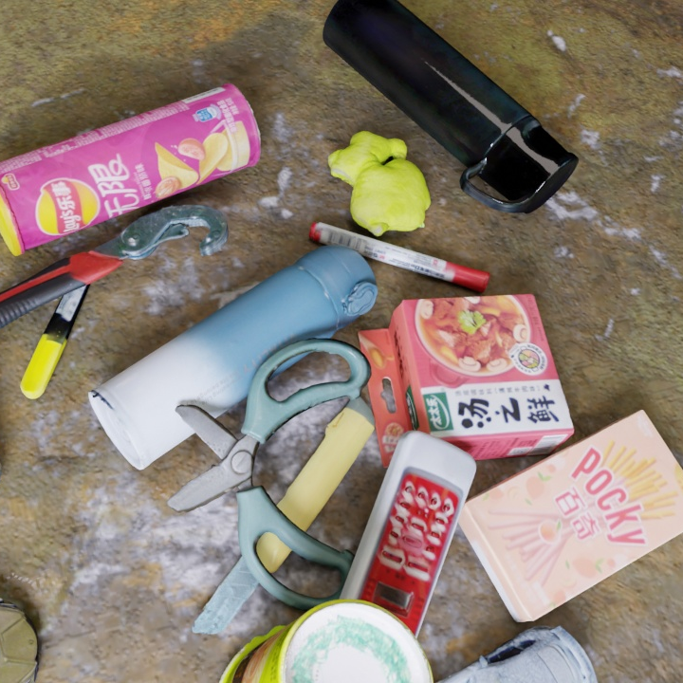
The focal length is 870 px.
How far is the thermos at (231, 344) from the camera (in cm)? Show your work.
Opposite edges: (106, 435), (369, 266)
True size parallel to the image plane ~ 22.1 cm
Size in the image = sqrt((369 - 106)**2 + (435 - 266)**2) = 313 px
Depth = focal length * true size / size in the image = 870 * 22.1 / 313 = 61.4 cm
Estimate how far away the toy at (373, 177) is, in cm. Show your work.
Opposite edges: (360, 131), (408, 232)
True size parallel to the image plane ~ 9.2 cm
Size in the image = sqrt((408 - 360)**2 + (232 - 131)**2) = 112 px
Depth = focal length * true size / size in the image = 870 * 9.2 / 112 = 71.5 cm
